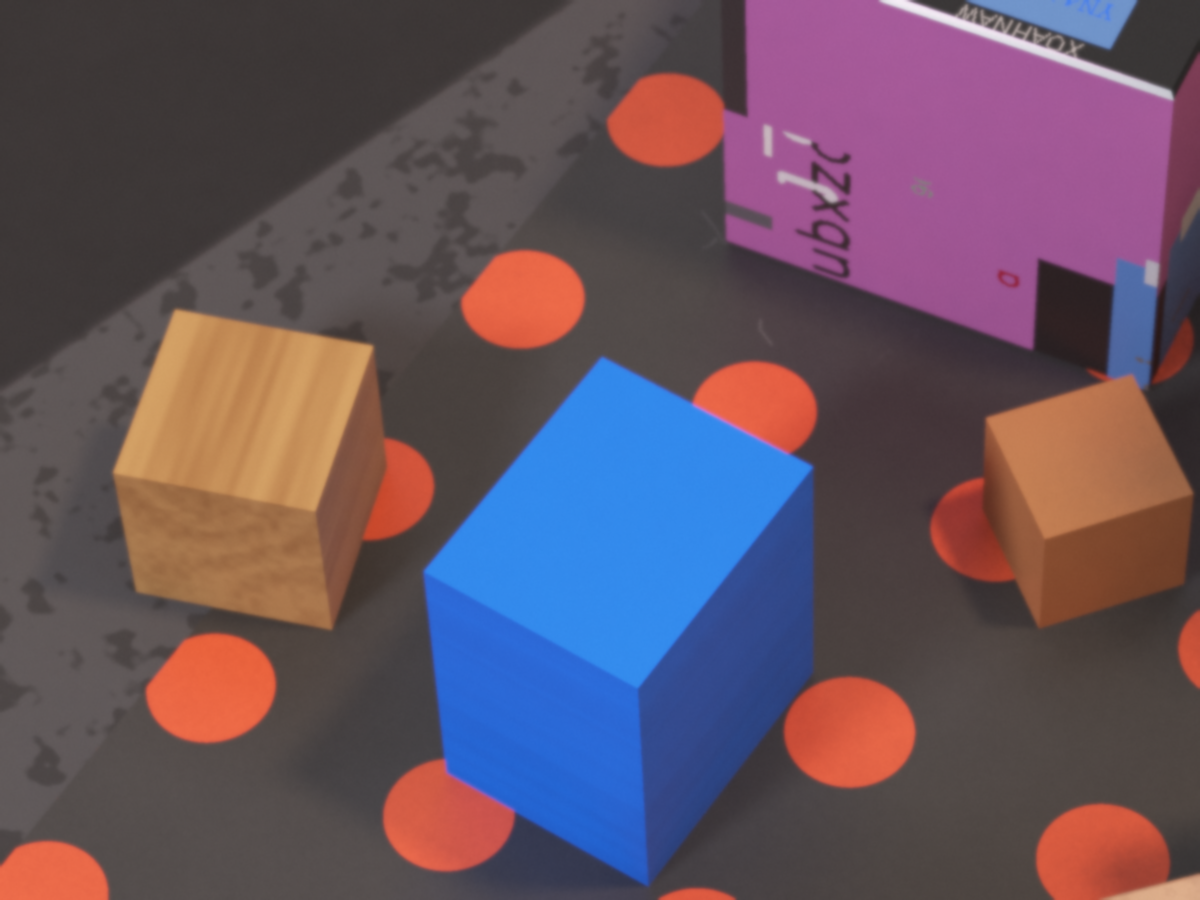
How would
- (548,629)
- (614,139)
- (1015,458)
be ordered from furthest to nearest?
(614,139) > (1015,458) > (548,629)

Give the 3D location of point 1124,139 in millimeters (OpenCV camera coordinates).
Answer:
(77, -45, 734)

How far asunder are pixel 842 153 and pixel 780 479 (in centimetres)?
7.8

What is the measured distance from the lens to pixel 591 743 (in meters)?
0.708

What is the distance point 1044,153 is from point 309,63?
1181mm

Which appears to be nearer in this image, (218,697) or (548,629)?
(548,629)

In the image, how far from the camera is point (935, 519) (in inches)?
30.20

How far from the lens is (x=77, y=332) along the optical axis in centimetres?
183.6

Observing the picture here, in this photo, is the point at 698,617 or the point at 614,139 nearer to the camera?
the point at 698,617

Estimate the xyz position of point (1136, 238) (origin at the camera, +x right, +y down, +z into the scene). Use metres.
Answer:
(0.080, -0.032, 0.751)

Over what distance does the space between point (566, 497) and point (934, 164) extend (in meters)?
0.091

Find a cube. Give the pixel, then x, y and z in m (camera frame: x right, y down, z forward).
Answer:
[1086, 500], at (0.072, 0.007, 0.739)

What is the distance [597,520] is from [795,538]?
0.031m

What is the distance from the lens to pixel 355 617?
0.760 metres

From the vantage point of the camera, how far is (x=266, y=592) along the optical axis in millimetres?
755

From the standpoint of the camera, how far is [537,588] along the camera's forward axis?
0.698 metres

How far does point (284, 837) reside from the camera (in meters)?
0.738

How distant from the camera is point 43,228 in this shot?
1.865m
